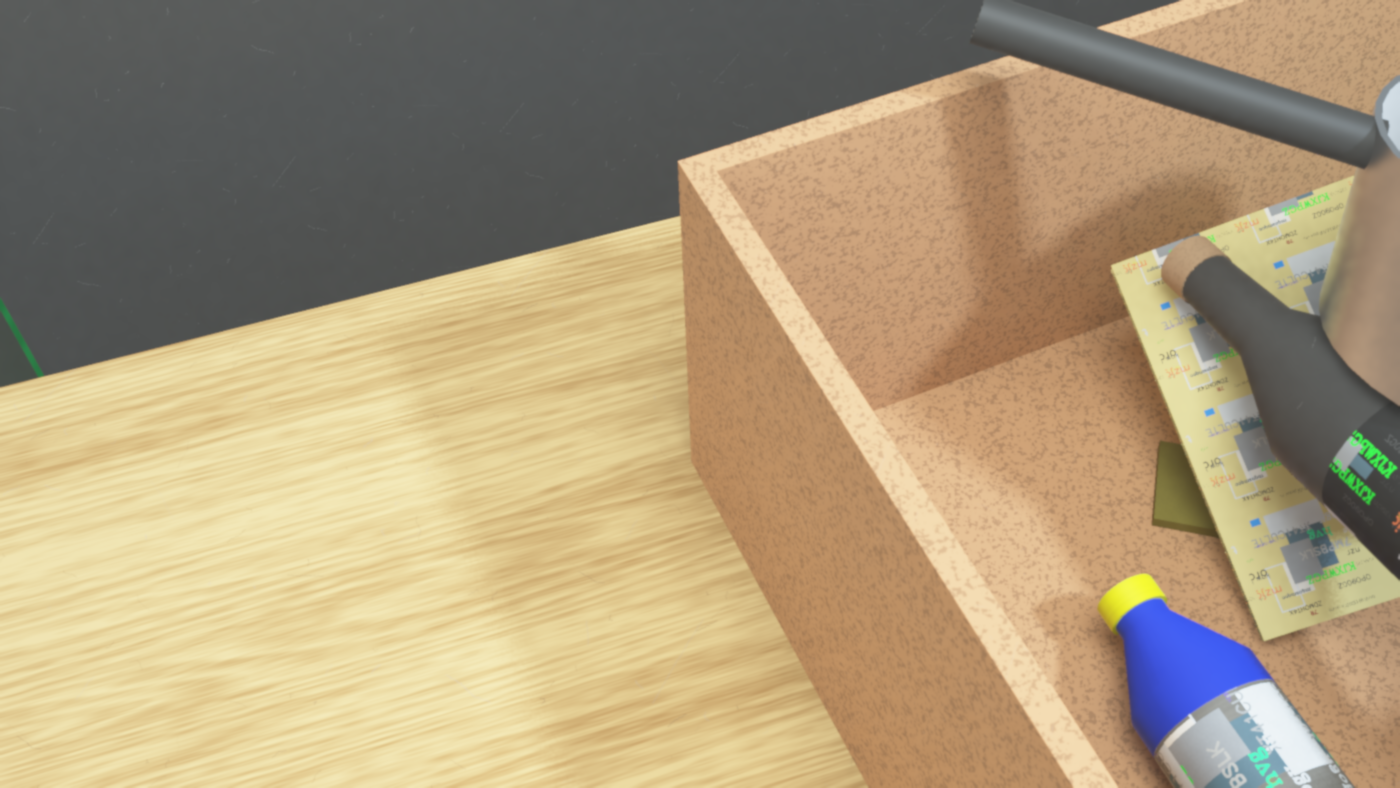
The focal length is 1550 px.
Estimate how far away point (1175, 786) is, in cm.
68.7
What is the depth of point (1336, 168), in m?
0.868
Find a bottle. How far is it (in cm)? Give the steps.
Location: (1209, 702)
Edges: (1150, 750), (1262, 666)
Apparent size = sqrt((1262 - 1150)^2 + (750 - 666)^2) = 140 px
Real size: about 6.2 cm
Distance = focal length * real size / apparent size = 1550 * 6.2 / 140 = 68.6 cm
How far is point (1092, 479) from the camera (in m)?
0.822
